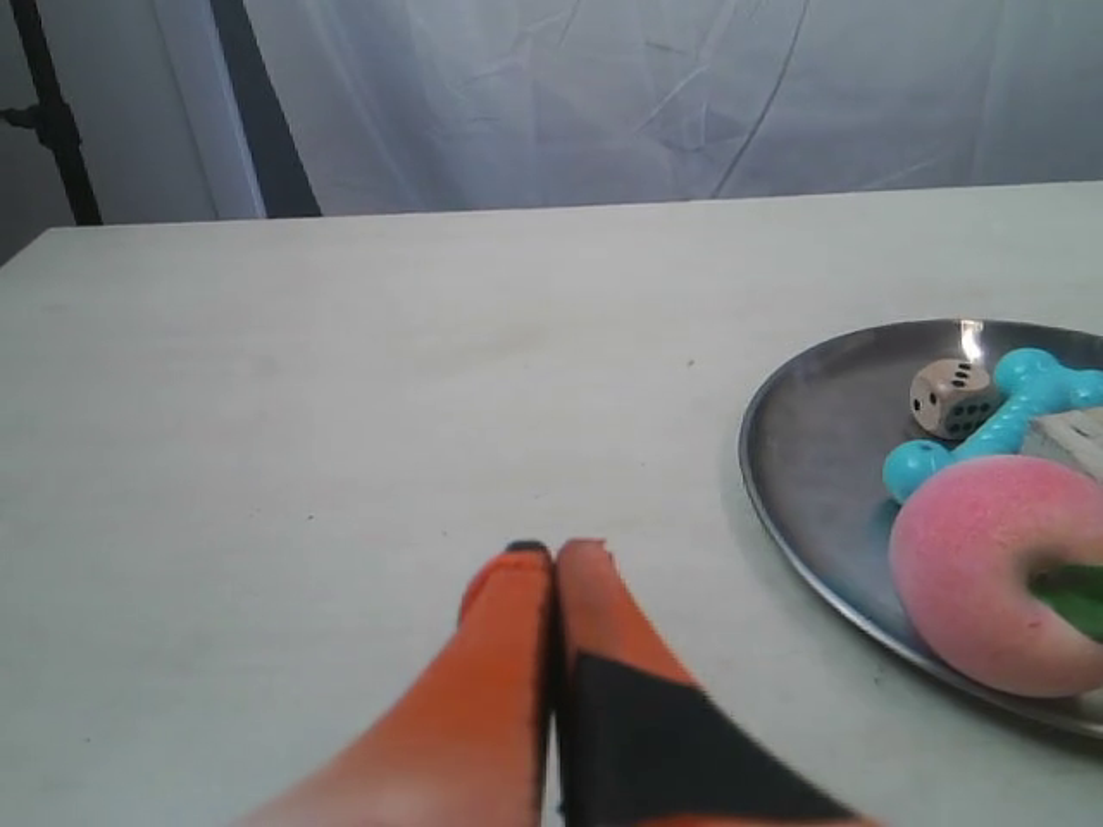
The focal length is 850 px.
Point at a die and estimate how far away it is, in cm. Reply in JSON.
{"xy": [955, 395], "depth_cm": 39.2}
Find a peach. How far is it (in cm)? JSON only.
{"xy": [997, 521], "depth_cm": 26.1}
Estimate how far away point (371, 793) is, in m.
0.06
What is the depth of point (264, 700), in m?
0.30
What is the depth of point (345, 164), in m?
0.77
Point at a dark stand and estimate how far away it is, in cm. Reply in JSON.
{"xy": [52, 119], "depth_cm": 72.6}
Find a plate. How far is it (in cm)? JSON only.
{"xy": [824, 421], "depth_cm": 42.0}
